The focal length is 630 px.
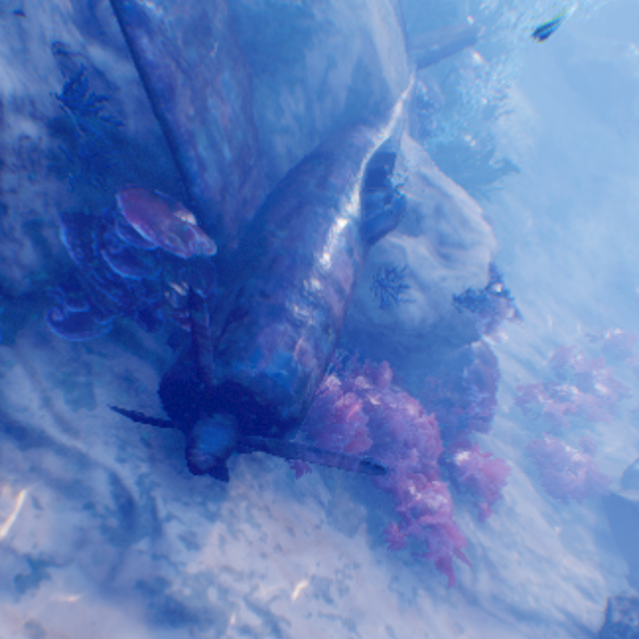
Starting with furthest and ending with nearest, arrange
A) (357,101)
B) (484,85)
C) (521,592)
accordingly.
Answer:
1. (484,85)
2. (357,101)
3. (521,592)

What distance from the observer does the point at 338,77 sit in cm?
966

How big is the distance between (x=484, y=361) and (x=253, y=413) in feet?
21.1

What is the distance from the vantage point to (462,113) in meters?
16.5

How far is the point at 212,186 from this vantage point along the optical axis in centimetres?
724

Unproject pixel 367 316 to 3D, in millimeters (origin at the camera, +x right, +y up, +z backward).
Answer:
(719, -37, -9580)

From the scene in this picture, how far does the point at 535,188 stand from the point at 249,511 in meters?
16.2

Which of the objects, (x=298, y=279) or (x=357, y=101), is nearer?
(x=298, y=279)

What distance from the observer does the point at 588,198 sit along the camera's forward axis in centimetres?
2115

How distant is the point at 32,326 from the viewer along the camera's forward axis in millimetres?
6276

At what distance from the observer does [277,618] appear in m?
6.08

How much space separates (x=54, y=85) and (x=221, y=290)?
2399 millimetres

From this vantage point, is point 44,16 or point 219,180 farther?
point 219,180

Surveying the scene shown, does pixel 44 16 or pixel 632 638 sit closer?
pixel 44 16

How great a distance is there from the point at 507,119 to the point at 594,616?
50.5 ft

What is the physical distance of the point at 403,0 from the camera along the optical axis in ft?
53.1

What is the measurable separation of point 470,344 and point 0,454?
784cm

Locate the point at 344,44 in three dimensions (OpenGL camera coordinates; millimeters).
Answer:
(339, 3702, -9618)

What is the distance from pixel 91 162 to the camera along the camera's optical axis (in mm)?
6764

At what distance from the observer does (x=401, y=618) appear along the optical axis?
23.5 ft

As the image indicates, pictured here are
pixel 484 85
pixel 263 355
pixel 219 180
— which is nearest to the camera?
pixel 263 355

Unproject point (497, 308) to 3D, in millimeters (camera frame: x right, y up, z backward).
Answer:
(2920, 85, -10538)

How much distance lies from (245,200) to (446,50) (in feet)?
22.1
